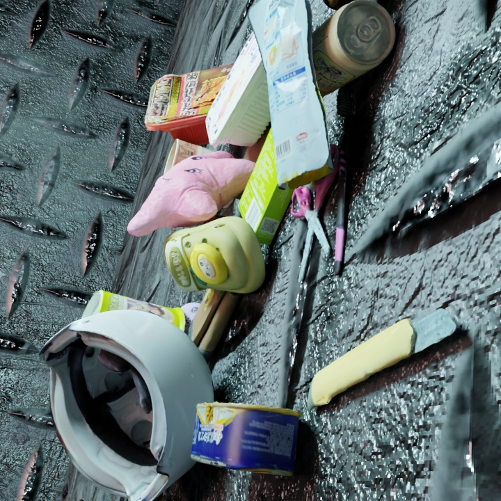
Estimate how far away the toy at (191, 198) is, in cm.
84.2
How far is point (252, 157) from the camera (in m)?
0.835
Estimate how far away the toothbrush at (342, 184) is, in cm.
56.1
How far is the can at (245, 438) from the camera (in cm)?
53.8
